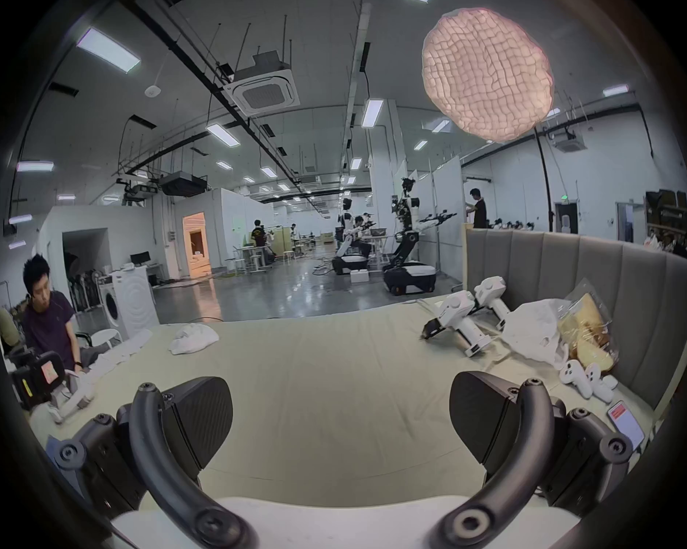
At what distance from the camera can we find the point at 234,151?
18.490 ft

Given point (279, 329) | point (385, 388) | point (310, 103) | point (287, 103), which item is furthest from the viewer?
point (310, 103)

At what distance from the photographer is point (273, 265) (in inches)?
246.50

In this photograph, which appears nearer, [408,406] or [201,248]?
[408,406]

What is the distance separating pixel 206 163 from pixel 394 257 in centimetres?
722.8

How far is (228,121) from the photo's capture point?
11.936ft

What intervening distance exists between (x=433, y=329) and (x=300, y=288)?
10.065ft

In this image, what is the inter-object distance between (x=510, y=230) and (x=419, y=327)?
0.561m

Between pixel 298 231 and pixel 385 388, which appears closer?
pixel 385 388

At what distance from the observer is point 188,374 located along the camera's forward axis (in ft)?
1.724

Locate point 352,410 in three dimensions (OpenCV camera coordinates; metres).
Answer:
(0.021, 0.309, 0.404)

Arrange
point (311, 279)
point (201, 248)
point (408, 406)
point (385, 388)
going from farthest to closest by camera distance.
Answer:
point (201, 248)
point (311, 279)
point (385, 388)
point (408, 406)

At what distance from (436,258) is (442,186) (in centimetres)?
125.3

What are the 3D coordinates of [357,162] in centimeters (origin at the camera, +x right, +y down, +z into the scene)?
(46.3, -376.4, 632.2)

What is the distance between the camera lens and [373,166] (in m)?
5.509

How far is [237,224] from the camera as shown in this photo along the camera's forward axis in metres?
6.659

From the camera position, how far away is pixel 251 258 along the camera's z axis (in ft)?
19.695

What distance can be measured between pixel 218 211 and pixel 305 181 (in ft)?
10.903

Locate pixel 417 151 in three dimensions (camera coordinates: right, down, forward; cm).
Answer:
(273.6, -455.8, 651.1)

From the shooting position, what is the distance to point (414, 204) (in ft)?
7.596

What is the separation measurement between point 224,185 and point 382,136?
18.811 feet

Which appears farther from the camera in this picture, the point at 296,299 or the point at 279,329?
the point at 296,299

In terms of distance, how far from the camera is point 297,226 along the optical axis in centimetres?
703.0
